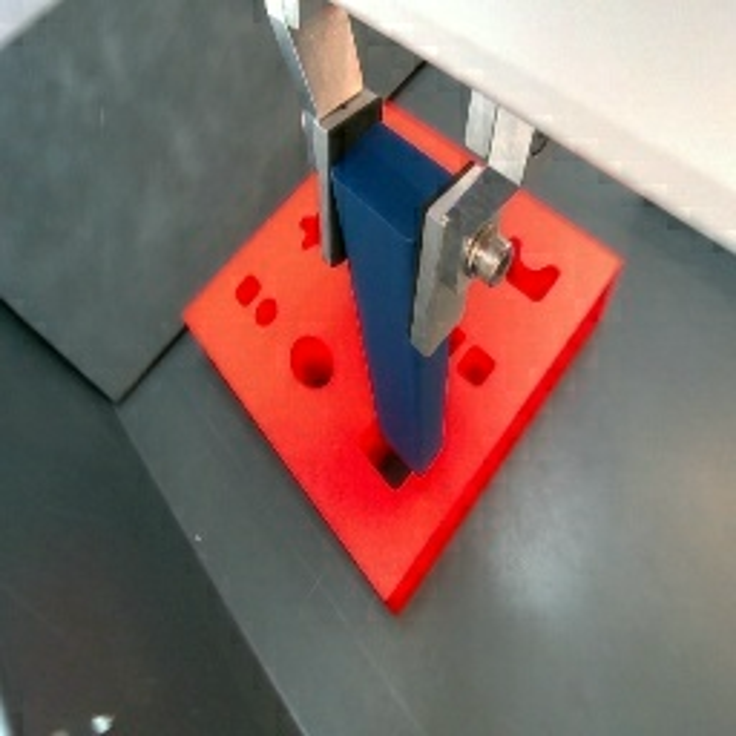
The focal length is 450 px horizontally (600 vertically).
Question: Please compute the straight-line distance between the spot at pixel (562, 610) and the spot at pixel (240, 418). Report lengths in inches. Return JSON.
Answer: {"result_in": 10}

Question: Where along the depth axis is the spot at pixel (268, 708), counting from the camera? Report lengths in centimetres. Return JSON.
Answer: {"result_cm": 27}

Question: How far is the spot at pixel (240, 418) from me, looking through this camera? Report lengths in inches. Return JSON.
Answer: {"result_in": 14}

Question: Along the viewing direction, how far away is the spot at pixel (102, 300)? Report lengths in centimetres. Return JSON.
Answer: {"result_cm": 38}

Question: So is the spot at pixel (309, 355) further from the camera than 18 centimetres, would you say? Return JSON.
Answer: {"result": true}

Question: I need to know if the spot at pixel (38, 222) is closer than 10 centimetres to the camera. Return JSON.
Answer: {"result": false}

